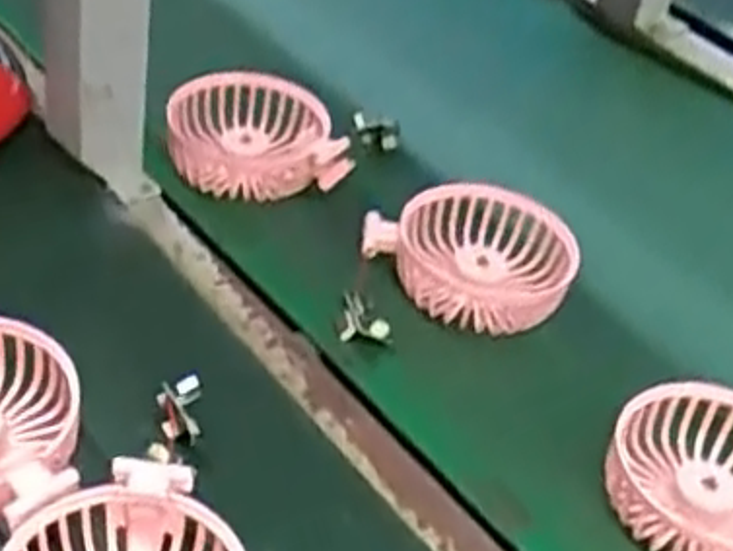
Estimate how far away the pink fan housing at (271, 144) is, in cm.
64.3
